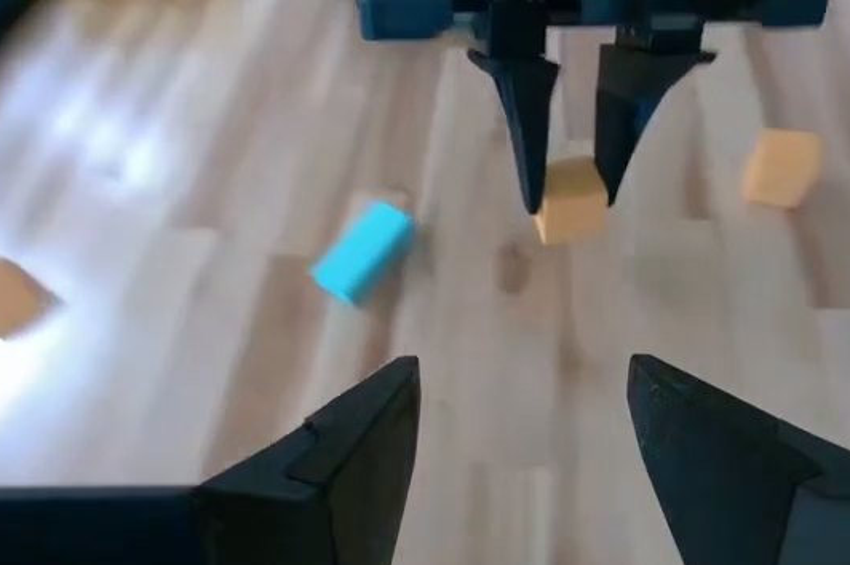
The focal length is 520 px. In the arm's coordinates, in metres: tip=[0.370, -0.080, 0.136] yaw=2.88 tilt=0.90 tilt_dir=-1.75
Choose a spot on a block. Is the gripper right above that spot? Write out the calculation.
Block: pixel (785, 166)
Going straight down, the gripper lands at: (540, 502)
Gap right in the image ≈ 0.140 m
Gap up in the image ≈ 0.161 m
Image right, in the arm's axes = (cos(yaw), sin(yaw)) = (cos(2.88), sin(2.88)) = (-0.966, 0.259)
Image up, in the arm's axes = (-sin(yaw), cos(yaw)) = (-0.259, -0.966)
Move = gap right * image right + gap up * image up = 0.140 * (-0.966, 0.259) + 0.161 * (-0.259, -0.966) = (-0.177, -0.119) m
New position = tip + move = (0.370, -0.080) + (-0.177, -0.119) = (0.193, -0.199) m
Distance to move = sqrt((-0.177)^2 + (-0.119)^2) = 0.213 m
Lined up (within 0.02 m)? 0.213 >= 0.02, so no
